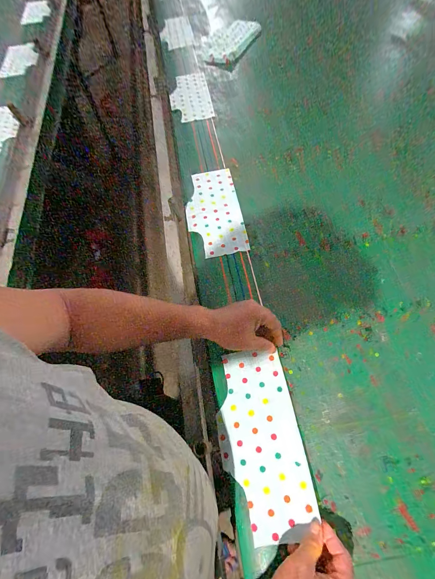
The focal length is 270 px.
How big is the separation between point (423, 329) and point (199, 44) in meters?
1.411

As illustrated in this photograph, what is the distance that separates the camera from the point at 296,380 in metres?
0.461

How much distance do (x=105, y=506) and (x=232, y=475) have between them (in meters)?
0.250

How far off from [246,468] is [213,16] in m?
1.981

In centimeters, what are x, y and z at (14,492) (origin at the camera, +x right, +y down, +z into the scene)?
(-13.2, 13.5, 17.1)

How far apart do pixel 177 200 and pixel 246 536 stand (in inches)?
27.24

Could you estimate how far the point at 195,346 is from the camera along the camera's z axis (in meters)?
0.474

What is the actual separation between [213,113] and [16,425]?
1.014m

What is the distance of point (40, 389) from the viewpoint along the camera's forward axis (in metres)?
0.229

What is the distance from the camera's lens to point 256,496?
375 millimetres

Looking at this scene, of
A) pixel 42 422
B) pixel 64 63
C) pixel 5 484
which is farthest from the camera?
pixel 64 63

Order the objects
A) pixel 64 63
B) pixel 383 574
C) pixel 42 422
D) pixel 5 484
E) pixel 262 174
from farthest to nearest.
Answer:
pixel 262 174 → pixel 64 63 → pixel 383 574 → pixel 42 422 → pixel 5 484

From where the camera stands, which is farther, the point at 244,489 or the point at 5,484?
the point at 244,489

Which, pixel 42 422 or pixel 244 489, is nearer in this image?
pixel 42 422

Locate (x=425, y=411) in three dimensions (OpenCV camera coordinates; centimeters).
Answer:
(35.7, 21.1, 42.2)

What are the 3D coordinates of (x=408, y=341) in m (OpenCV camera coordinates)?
(0.364, 0.103, 0.482)

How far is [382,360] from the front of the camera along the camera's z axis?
1.540 feet

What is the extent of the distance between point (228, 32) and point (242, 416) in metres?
1.582

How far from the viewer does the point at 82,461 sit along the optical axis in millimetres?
214

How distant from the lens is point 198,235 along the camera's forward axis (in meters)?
0.667

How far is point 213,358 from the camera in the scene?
0.475 m

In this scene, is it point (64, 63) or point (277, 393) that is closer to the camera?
point (277, 393)

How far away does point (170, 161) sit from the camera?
42.82 inches
